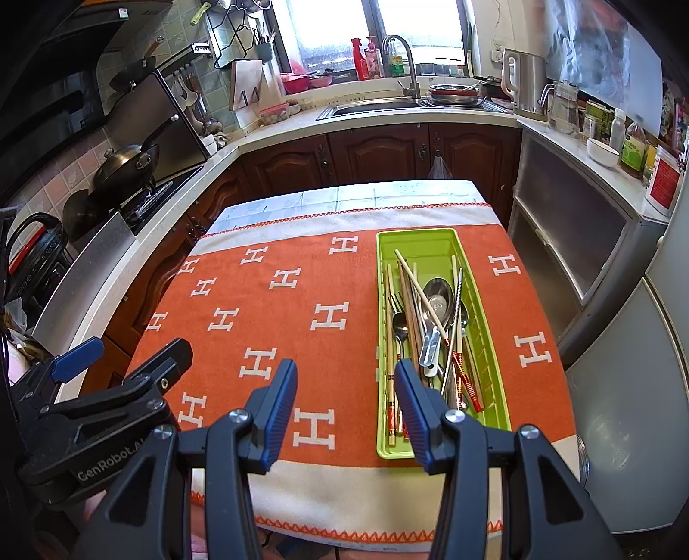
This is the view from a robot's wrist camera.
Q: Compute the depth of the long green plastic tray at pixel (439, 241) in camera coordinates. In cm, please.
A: About 37.4 centimeters.
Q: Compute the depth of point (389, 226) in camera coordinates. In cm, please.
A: About 46.0 centimeters.
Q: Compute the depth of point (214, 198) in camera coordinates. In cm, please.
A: About 74.7 centimeters.
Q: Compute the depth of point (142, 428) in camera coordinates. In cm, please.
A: About 6.9 centimeters.
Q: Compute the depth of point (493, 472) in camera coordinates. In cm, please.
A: About 18.5 centimeters.
